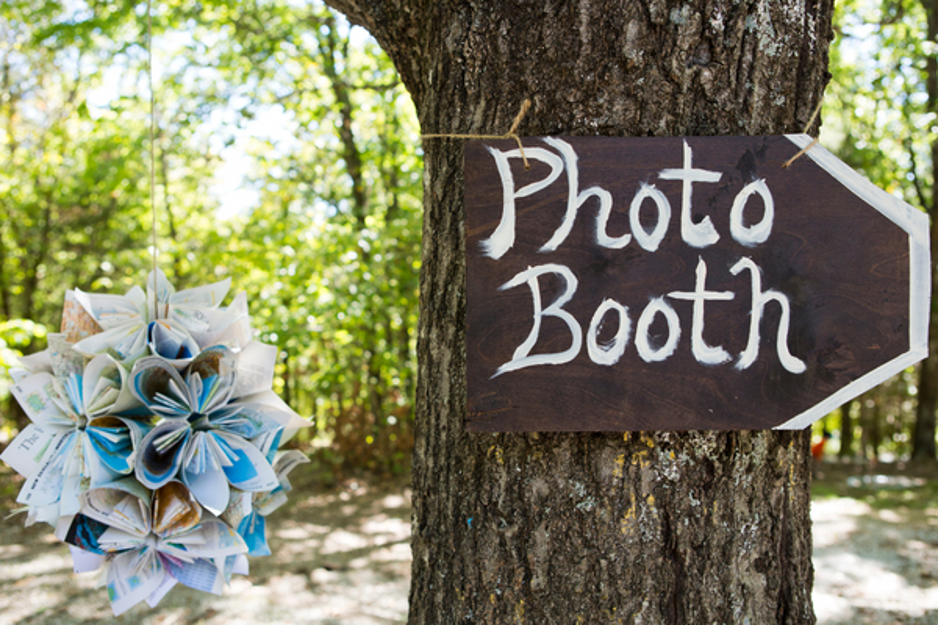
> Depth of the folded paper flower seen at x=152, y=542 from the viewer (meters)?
Depth: 0.63 meters.
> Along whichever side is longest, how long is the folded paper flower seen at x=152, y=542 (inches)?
Estimated 6 inches.
